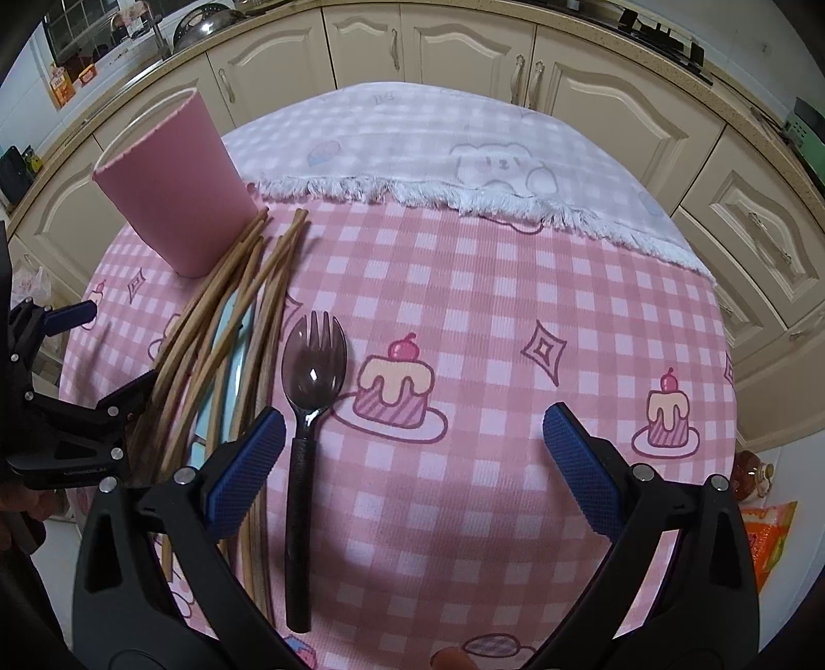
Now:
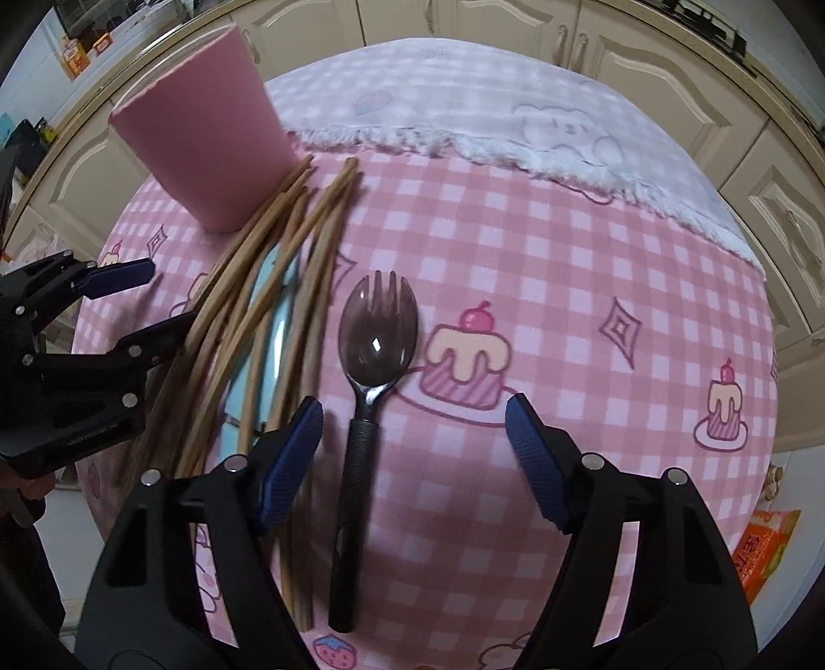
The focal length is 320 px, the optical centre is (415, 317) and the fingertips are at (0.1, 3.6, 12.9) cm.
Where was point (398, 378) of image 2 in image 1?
[332, 403]
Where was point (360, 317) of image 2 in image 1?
[300, 351]
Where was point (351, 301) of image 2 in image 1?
[291, 338]
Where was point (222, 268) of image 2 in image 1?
[192, 309]
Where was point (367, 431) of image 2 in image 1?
[306, 448]
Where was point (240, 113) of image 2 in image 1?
[203, 173]
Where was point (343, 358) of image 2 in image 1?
[286, 386]
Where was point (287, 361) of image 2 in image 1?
[244, 388]
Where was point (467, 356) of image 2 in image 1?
[394, 382]
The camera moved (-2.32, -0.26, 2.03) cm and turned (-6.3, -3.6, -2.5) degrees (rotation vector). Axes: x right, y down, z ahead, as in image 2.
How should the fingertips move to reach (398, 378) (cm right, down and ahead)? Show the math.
In image 1: (332, 403)
Lens distortion: too large to triangulate
Depth by eye: about 12.7 cm
Right of the camera = (x - centre x) * depth / focal length = (398 - 415) * 12.7 / 320 = -0.7 cm
Down from the camera = (y - centre y) * depth / focal length = (378 - 317) * 12.7 / 320 = 2.4 cm
Offset = (right, down, depth) - fingertips = (-0.7, 2.4, 12.7) - (0.1, 3.6, 12.9) = (-0.8, -1.2, -0.2) cm
Between the fingers? maybe
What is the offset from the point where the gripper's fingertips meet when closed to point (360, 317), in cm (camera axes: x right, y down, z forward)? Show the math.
In image 1: (300, 351)
Lens distortion: too large to triangulate
Depth by eye: about 13.2 cm
Right of the camera = (x - centre x) * depth / focal length = (360 - 415) * 13.2 / 320 = -2.3 cm
Down from the camera = (y - centre y) * depth / focal length = (317 - 317) * 13.2 / 320 = 0.0 cm
Offset = (right, down, depth) - fingertips = (-2.3, 0.0, 13.2) - (0.1, 3.6, 12.9) = (-2.4, -3.6, 0.3) cm
Between the fingers? no
